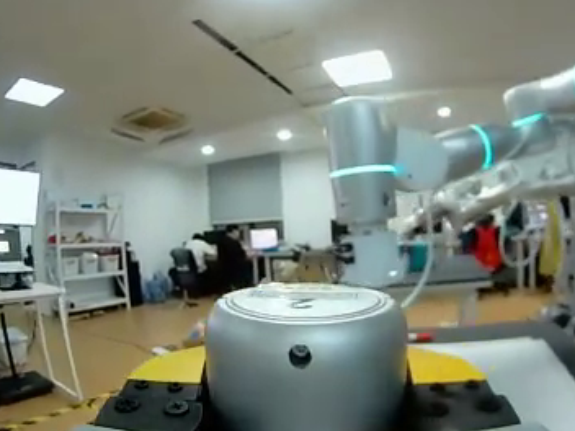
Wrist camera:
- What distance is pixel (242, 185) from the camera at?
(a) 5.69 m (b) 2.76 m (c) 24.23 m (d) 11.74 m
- (a) 5.69 m
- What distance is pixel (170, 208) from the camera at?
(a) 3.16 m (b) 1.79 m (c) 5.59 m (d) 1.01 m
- (c) 5.59 m
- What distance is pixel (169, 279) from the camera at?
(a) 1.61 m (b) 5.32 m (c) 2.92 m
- (b) 5.32 m
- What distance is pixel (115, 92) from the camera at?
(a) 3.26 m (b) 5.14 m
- (a) 3.26 m
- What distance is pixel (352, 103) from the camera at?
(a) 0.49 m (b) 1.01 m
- (a) 0.49 m
